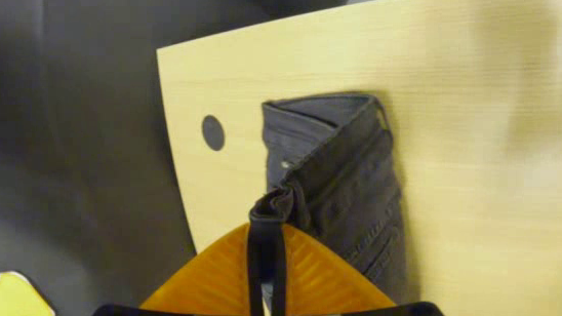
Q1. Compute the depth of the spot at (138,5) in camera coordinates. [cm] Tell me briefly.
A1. 46.8 centimetres.

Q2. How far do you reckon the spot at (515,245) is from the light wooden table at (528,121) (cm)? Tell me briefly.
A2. About 13.3 centimetres apart.

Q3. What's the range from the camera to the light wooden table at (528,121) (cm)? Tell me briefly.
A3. Around 20.0 centimetres.

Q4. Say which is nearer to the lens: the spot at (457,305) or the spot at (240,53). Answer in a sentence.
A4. I'd say the spot at (457,305).

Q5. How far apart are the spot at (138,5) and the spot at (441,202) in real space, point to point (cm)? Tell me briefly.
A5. About 55.3 centimetres.

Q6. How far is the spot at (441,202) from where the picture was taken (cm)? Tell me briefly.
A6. 28.4 centimetres or so.

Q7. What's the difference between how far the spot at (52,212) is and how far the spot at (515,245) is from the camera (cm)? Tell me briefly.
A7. Estimated 21.5 centimetres.

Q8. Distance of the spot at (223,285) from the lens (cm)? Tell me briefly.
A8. Somewhere near 10.0 centimetres.

